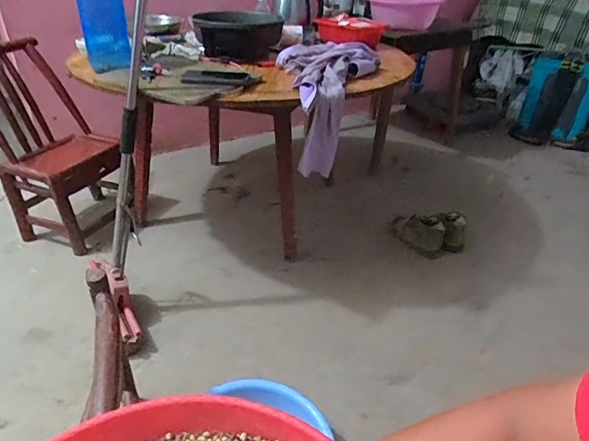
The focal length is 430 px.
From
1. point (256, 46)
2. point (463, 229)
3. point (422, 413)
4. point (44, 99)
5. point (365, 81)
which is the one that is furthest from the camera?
point (44, 99)

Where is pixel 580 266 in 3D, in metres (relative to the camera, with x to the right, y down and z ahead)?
(1.072, 0.175, 1.628)

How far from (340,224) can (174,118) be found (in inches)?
38.91

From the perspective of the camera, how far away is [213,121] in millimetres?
1818

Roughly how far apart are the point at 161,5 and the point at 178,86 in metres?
0.82

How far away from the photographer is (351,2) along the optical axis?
1.94 m

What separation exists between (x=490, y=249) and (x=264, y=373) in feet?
3.47

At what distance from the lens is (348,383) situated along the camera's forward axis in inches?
41.45

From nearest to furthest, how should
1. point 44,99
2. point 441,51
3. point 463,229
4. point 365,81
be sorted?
1. point 365,81
2. point 463,229
3. point 44,99
4. point 441,51

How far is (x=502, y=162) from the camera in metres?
2.04

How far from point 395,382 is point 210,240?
0.77 meters

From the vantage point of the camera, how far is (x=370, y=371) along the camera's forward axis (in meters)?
1.08

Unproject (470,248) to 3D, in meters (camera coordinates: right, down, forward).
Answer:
(0.660, 0.106, 1.621)

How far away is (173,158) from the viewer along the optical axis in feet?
6.64

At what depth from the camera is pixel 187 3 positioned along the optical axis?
158.0cm

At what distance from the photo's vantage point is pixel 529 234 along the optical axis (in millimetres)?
1655

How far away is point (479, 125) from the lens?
2031mm

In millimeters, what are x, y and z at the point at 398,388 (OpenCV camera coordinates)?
(256, 414, 1053)

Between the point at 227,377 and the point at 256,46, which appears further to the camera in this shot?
the point at 256,46

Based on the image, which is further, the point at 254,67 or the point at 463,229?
the point at 463,229

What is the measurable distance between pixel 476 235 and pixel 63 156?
154.5 cm

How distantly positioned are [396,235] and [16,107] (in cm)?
139.2

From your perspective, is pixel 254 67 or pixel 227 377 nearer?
pixel 227 377
